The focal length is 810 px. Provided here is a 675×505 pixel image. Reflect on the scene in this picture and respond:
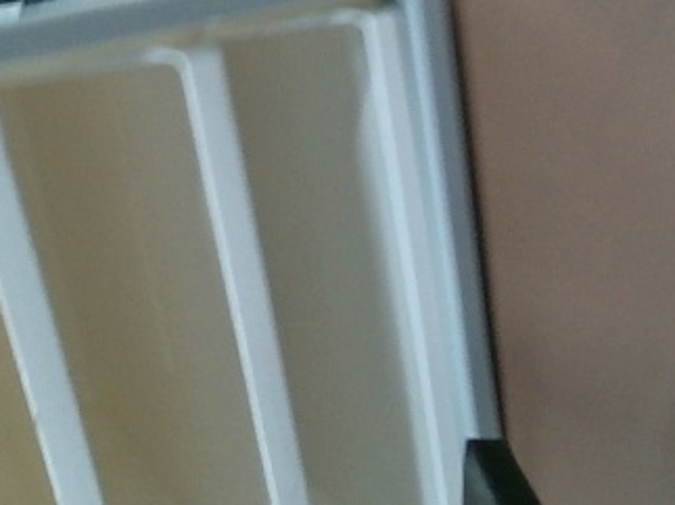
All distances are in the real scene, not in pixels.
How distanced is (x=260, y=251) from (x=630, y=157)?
0.363 feet

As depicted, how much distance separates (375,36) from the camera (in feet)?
0.859

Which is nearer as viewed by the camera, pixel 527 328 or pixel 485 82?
pixel 485 82

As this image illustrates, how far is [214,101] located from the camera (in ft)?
0.776

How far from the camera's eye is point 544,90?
9.65 inches

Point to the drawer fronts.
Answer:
(128,295)

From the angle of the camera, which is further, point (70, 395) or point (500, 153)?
point (500, 153)

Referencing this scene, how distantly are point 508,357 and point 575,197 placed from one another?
0.076 meters

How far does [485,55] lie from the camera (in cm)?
26.1

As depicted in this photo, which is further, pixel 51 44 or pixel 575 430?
pixel 575 430

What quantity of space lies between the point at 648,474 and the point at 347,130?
15.0 centimetres

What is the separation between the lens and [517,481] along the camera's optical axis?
0.458 ft

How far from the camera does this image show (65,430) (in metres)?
0.228

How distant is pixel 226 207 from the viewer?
24.5 centimetres

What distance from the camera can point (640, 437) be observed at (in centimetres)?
25.6

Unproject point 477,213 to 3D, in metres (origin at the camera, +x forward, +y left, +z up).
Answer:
(0.291, -0.049, 0.014)

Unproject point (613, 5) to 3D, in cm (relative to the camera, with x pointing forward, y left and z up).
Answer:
(21.5, -7.3, 6.6)

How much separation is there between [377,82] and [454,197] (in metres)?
0.048
